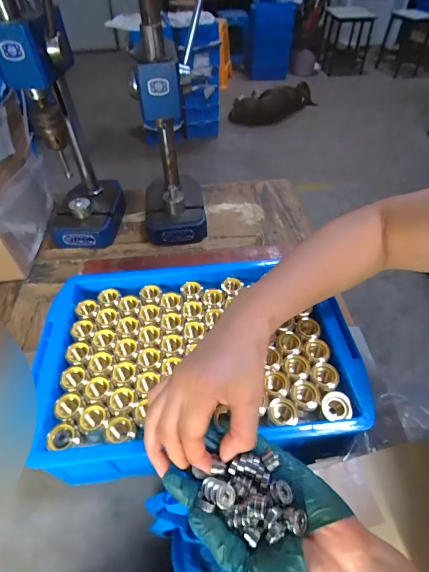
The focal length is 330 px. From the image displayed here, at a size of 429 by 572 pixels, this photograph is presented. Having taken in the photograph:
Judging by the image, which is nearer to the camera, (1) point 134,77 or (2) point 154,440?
(2) point 154,440

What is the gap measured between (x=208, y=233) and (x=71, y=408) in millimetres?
446

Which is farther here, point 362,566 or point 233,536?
point 233,536

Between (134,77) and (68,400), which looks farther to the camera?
(134,77)

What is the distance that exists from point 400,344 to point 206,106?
166.6 cm

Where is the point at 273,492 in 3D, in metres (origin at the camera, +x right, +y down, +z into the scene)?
(0.044, 0.155, 0.249)

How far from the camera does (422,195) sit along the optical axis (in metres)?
0.329

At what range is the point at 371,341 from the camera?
118.2 cm

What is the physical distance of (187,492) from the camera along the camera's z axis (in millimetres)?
258

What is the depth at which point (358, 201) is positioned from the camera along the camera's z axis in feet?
6.068

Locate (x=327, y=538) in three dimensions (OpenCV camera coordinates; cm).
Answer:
(7.6, 17.0, 22.4)

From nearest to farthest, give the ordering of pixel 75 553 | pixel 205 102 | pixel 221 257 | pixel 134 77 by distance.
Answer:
pixel 75 553 < pixel 134 77 < pixel 221 257 < pixel 205 102

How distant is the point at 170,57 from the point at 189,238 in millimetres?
305

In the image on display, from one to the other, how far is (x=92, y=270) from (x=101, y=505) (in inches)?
15.23

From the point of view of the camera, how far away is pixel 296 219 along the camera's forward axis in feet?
2.430

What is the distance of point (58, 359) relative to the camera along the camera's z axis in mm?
391

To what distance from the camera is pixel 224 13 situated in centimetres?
228.4

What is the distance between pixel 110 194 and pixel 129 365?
493mm

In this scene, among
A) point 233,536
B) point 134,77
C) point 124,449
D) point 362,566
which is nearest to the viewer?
point 362,566

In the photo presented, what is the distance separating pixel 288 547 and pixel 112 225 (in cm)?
65.0

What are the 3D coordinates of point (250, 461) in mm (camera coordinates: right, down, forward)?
(28, 139, 263)

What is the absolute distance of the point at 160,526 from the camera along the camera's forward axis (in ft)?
1.090

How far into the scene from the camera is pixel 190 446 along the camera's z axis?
0.250 metres
